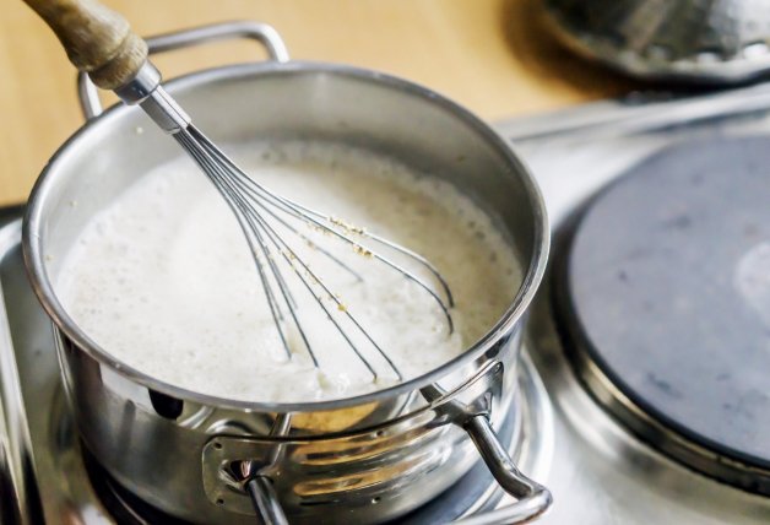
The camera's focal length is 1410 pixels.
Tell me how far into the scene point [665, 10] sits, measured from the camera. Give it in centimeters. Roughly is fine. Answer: Around 65 cm.
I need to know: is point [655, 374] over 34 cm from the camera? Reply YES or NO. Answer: YES
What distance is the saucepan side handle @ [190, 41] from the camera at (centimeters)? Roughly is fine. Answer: The depth is 56 cm.
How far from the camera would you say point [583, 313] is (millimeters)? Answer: It's 559 mm away.
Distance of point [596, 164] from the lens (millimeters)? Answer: Depth: 633 mm.
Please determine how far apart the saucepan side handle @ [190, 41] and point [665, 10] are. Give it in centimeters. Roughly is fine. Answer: Looks like 23 cm.
